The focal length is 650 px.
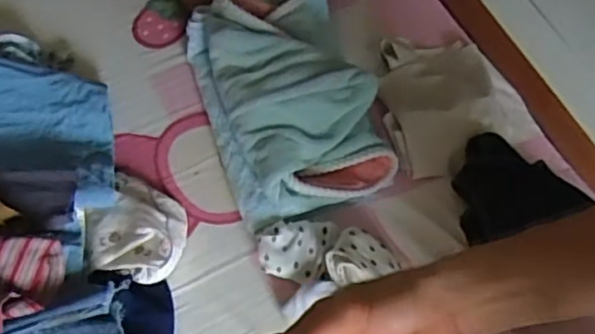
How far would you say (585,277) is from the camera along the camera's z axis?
0.35 metres

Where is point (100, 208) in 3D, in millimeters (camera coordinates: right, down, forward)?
(-240, 50, 792)

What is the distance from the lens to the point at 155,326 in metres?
0.75

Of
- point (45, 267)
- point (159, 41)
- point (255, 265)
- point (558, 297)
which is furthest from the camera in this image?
point (159, 41)

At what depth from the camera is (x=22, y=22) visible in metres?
0.92

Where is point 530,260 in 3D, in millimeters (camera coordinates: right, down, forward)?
(128, 51, 358)

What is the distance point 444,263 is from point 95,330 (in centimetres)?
47.5

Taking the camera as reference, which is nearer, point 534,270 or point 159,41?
point 534,270

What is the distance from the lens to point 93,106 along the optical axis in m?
0.84

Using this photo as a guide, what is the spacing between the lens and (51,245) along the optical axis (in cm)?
72.1

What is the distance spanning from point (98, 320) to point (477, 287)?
1.602 feet

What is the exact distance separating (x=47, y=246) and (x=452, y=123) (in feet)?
1.68

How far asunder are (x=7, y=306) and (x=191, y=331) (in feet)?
0.67

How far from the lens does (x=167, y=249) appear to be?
75.6 cm

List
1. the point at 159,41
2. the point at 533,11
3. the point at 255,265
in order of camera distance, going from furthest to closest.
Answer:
the point at 533,11
the point at 159,41
the point at 255,265

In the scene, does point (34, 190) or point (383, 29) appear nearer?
point (34, 190)

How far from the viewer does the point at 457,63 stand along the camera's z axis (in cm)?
89.8

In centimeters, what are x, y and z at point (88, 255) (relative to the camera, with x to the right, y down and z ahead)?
(-24.6, 10.4, 76.1)

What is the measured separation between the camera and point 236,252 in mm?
801

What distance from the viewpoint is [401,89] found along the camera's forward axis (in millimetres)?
866

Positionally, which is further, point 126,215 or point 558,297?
point 126,215

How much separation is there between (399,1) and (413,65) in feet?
0.44

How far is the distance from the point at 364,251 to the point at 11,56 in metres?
0.53
